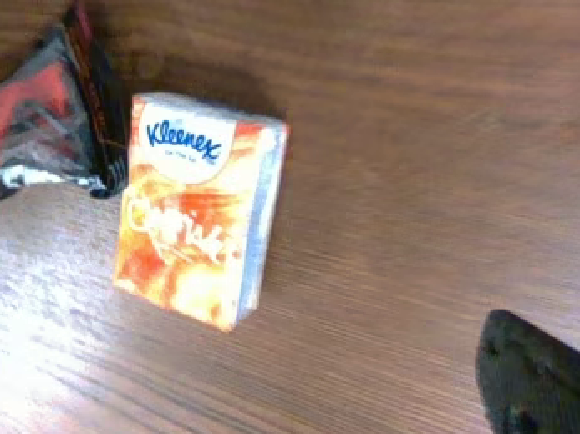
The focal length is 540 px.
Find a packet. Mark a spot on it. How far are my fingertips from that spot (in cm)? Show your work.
Where the fingertips would meet: pixel (233, 337), depth ≈ 9.5 cm
Packet: pixel (208, 149), depth ≈ 17.6 cm
Ahead = object depth − fingertip depth = 17.6 − 9.5 = 8.1 cm
Right of the fingertips ≈ -0.8 cm
Down from the fingertips ≈ -3.1 cm
Total distance = √(ahead² + right² + down²) = √(8.1² + (-0.8)² + (-3.1)²) = 8.7 cm
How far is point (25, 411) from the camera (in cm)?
28.8
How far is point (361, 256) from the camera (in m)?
0.197
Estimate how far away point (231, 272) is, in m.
0.180
